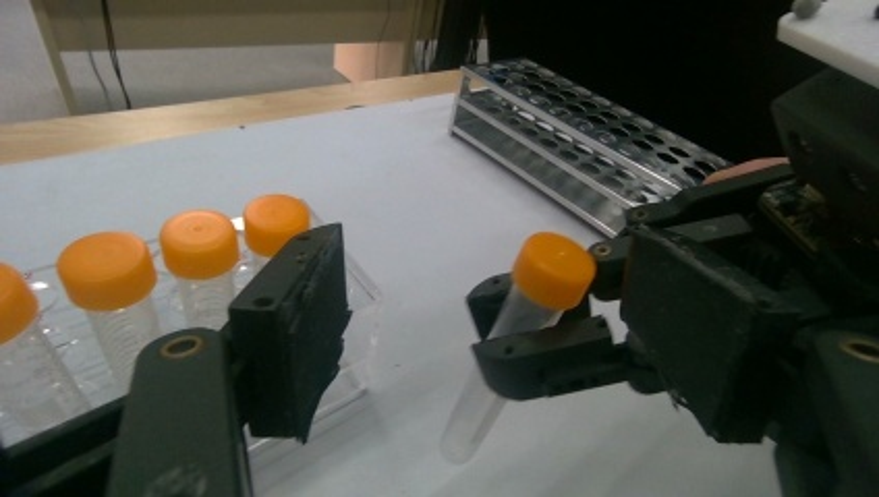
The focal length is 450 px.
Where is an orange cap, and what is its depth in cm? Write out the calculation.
Pixel: (104, 264)
Opposite edges: (94, 235), (119, 308)
Span in pixels = √((119 - 94)² + (308 - 235)²) = 77 px
Real span ≈ 2.1 cm
Depth = focal length × real span / span in pixels = 450 × 2.1 / 77 = 12.3 cm
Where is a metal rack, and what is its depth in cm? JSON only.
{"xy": [608, 162], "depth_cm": 37.9}
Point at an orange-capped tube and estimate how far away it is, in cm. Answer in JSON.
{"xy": [195, 237], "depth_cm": 13.0}
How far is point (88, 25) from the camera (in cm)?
116.8
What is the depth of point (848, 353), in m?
0.06
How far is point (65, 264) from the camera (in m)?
0.12
